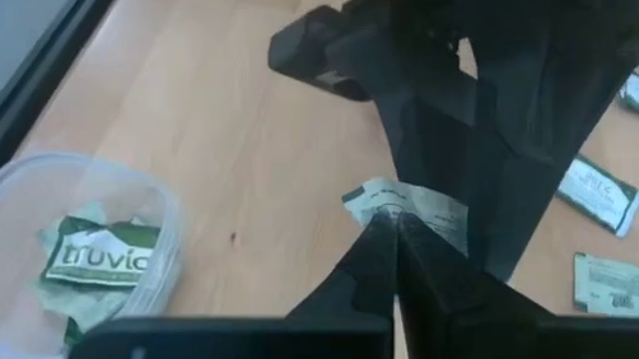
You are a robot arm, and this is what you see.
depth reading for the point at (224,189) ... 0.253 m.
farther one between the point at (195,271) and the point at (59,29) ... The point at (59,29).
the point at (629,22) camera range ... 0.098 m.
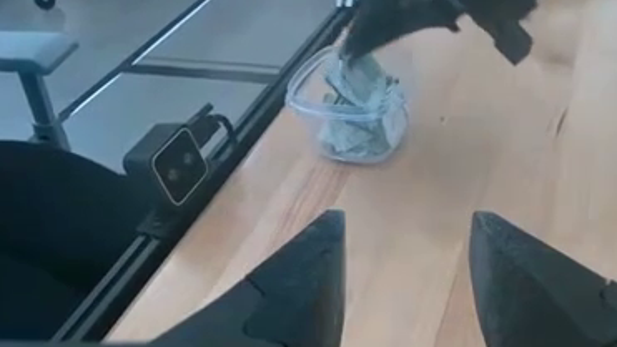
depth reading for the point at (90,87) ... 2.377 m.
farther one between the point at (9,239) and the point at (411,17) ... The point at (9,239).
the point at (64,241) camera range ... 0.759 m.
